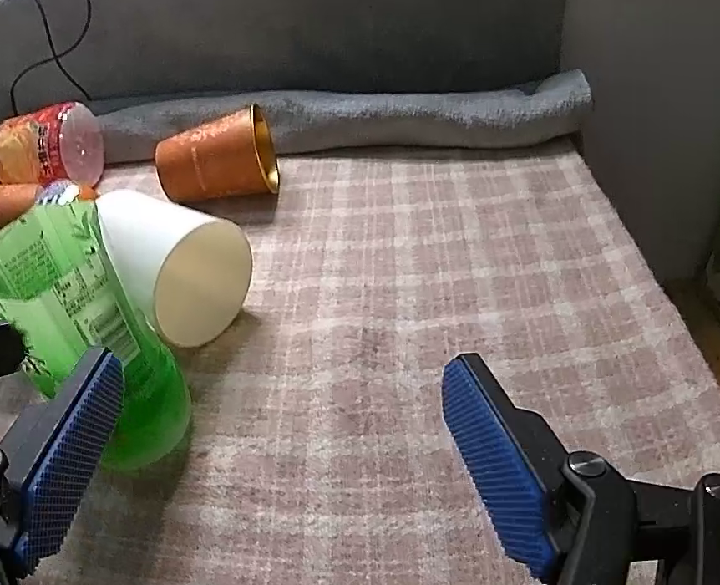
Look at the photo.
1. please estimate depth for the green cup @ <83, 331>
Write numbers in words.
Six inches
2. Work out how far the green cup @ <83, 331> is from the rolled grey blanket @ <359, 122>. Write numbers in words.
Twelve inches
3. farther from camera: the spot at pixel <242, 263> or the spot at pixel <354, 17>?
The spot at pixel <354, 17>
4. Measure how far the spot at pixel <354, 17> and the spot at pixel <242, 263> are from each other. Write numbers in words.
Ten inches
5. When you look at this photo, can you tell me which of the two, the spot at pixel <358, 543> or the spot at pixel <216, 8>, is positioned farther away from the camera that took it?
The spot at pixel <216, 8>
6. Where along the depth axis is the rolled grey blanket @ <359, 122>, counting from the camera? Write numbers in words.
Sixteen inches
